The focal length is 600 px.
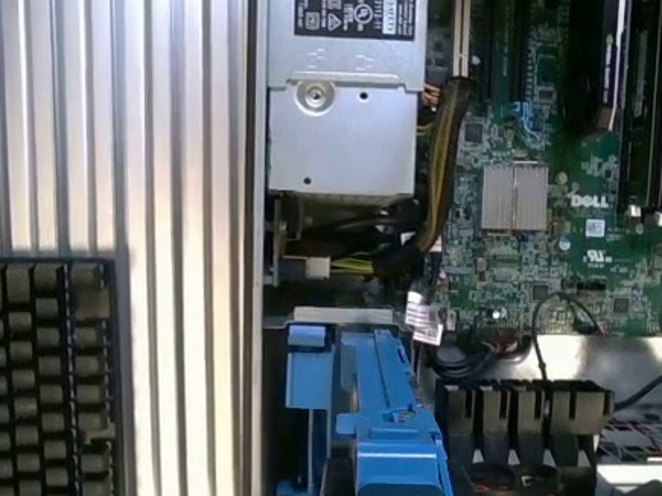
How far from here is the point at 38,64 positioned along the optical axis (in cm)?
42.8

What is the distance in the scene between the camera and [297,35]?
0.257 metres

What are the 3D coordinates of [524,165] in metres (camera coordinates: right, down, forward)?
(0.130, -0.055, 0.402)

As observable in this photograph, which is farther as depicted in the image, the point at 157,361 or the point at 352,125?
the point at 157,361

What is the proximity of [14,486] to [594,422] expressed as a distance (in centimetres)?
38.1

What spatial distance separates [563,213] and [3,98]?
39.6 centimetres

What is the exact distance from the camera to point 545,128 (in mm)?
408

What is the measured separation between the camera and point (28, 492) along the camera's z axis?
15.66 inches

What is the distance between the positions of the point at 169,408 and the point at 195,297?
0.085 meters

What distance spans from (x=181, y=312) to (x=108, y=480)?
125mm

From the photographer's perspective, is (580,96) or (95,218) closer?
(580,96)

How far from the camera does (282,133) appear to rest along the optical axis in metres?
0.260

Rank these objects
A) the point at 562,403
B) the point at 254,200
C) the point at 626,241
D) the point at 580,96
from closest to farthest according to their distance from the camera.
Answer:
the point at 254,200, the point at 562,403, the point at 580,96, the point at 626,241

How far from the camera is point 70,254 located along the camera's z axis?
0.430 m

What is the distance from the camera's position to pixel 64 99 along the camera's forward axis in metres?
0.429

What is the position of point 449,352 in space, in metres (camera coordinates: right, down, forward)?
(0.084, 0.074, 0.419)

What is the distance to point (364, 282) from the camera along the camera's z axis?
366mm

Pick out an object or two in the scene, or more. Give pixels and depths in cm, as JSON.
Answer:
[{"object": "keyboard", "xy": [15, 438], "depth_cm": 39.7}, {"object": "cage", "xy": [312, 379], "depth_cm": 27.3}]
